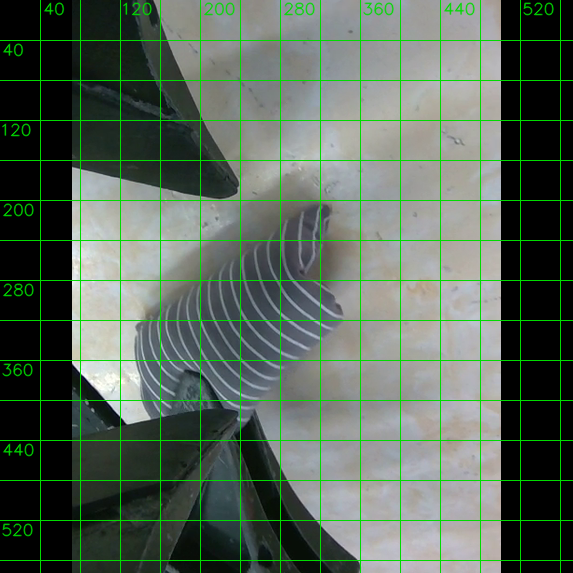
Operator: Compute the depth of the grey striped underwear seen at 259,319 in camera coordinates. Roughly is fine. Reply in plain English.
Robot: From the lens, the grey striped underwear seen at 259,319 is about 160 mm away.
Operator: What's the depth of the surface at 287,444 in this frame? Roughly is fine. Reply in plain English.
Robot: The camera sees the surface at 287,444 at a depth of 282 mm.
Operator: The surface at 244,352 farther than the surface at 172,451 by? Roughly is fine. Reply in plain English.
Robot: The distance from the camera to the surface at 244,352 exceeds that to the surface at 172,451 by 61 mm.
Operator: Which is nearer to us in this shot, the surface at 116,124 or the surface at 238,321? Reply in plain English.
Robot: When the surface at 116,124 and the surface at 238,321 are compared by distance to the camera, the closer is the surface at 116,124.
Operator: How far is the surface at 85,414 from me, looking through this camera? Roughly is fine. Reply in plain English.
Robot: The distance from the camera to the surface at 85,414 is 266 mm.
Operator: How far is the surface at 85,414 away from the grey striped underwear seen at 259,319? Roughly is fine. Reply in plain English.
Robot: The straight-line distance between the surface at 85,414 and the grey striped underwear seen at 259,319 is 180 mm.
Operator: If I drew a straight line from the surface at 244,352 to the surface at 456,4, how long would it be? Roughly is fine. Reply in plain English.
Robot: The distance from the surface at 244,352 to the surface at 456,4 is 144 mm.
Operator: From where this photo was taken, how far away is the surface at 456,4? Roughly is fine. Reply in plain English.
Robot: The surface at 456,4 appears at a camera distance of 137 mm.
